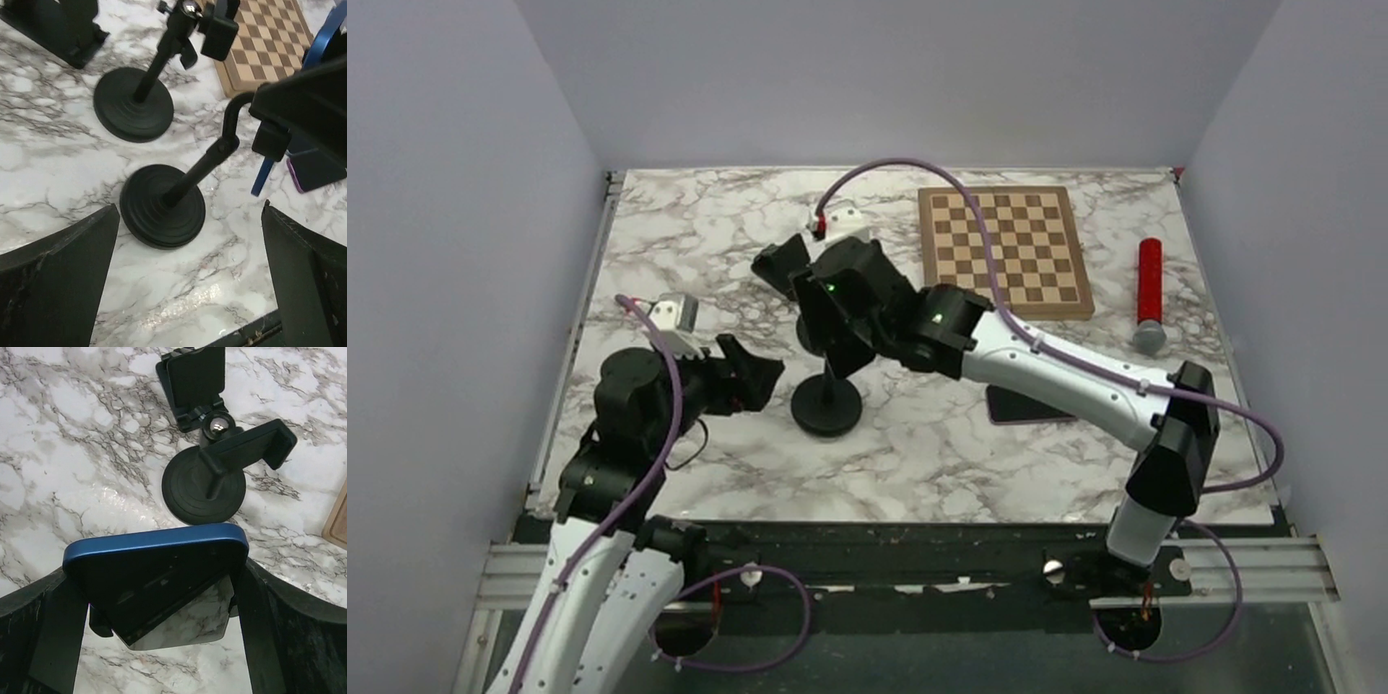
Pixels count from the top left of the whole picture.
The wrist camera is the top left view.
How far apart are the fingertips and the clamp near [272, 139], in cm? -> 8.0
